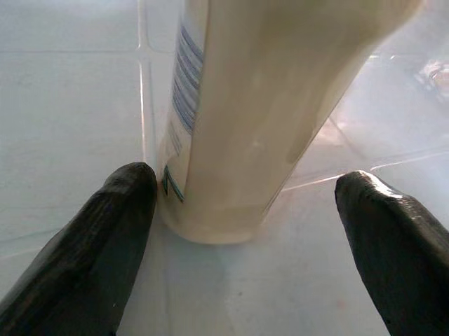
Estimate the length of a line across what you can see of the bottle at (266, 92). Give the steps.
Physical size ≈ 4.1 cm
Opposite edges: (180, 30), (318, 130)
Size in the image = √((318 − 180)² + (130 − 30)²) = 170 px
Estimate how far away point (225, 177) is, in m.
0.07
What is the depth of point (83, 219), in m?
0.06
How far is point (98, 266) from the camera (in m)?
0.06
